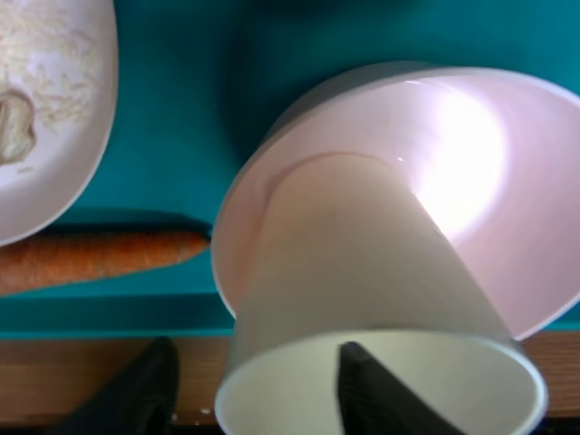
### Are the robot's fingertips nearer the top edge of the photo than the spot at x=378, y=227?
No.

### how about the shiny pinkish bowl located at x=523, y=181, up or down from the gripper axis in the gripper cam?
Shift up.

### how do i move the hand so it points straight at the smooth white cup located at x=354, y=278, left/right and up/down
Needs 2.2 cm right and 2.4 cm up to point at the smooth white cup located at x=354, y=278.

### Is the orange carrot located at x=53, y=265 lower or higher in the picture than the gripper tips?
The orange carrot located at x=53, y=265 is higher in the picture.

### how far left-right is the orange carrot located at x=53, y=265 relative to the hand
I'd say 8.5 cm left.

